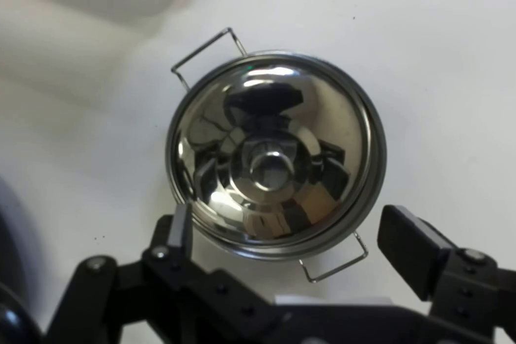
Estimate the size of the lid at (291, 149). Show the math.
Real size ≈ 9.5 cm
Opposite edges: (167, 149), (370, 149)
Size in the image = 370 - 167 = 203 px
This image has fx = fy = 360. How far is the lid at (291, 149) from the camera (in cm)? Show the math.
Distance = focal length × real size / size in the image = 360 × 9.5 / 203 = 16.8 cm
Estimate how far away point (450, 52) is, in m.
0.18
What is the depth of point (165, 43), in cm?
19.4
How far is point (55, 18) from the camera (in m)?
0.20
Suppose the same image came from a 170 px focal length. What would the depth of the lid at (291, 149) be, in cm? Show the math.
Distance = focal length × real size / size in the image = 170 × 9.5 / 203 = 8.0 cm
